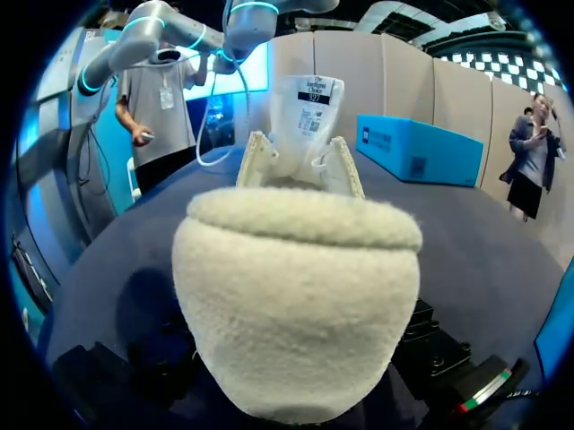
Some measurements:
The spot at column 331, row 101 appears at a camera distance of 0.136 meters.
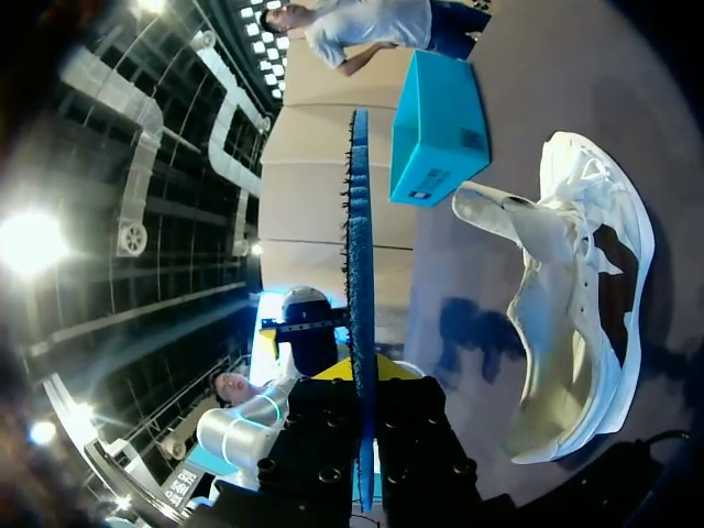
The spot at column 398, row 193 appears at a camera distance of 0.601 meters.
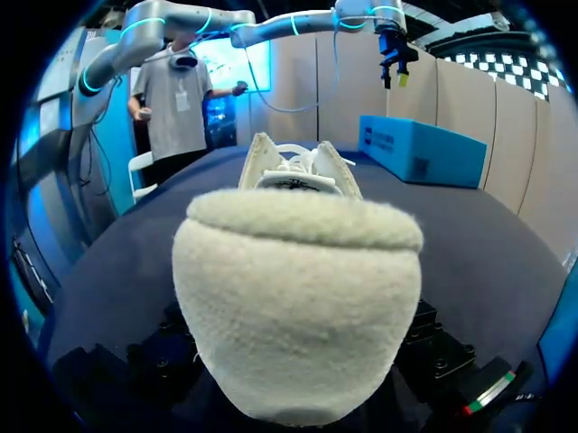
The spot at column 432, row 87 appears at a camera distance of 1.331 meters.
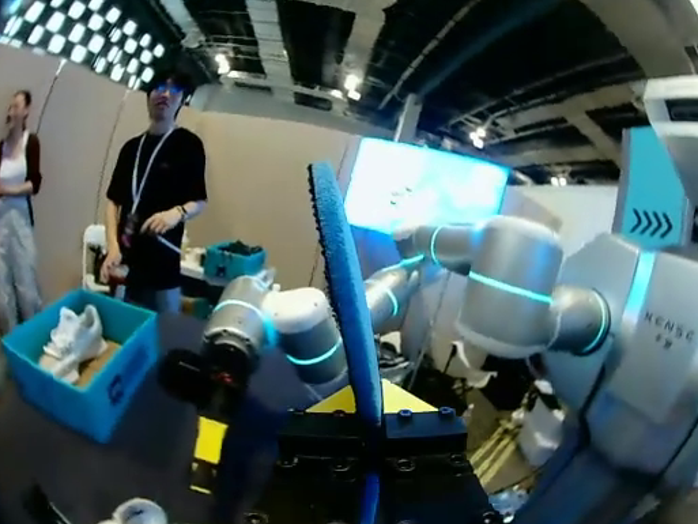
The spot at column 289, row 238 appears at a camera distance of 2.314 meters.
